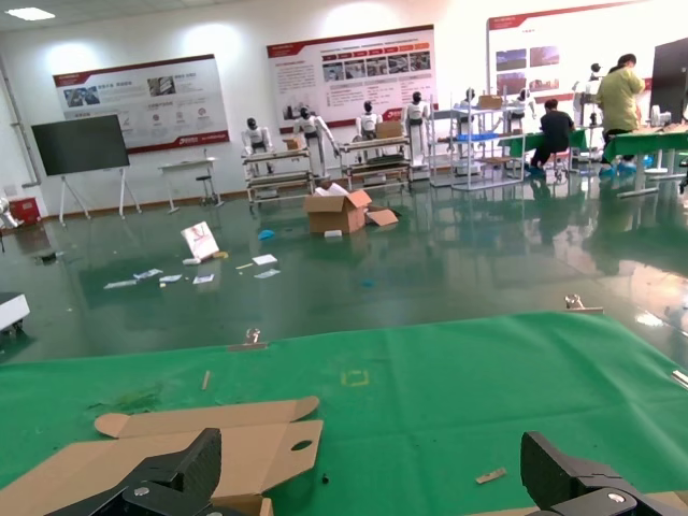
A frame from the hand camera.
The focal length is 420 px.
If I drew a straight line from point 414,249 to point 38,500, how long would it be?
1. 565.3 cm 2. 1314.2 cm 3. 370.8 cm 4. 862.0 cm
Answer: 3.
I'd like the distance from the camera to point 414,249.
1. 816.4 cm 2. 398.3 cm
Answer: 2.
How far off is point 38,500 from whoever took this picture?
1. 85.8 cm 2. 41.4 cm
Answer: 2.
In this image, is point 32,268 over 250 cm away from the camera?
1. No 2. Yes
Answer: 2.
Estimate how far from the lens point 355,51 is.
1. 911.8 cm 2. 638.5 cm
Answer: 2.
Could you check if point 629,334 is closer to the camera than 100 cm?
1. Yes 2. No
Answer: 1.
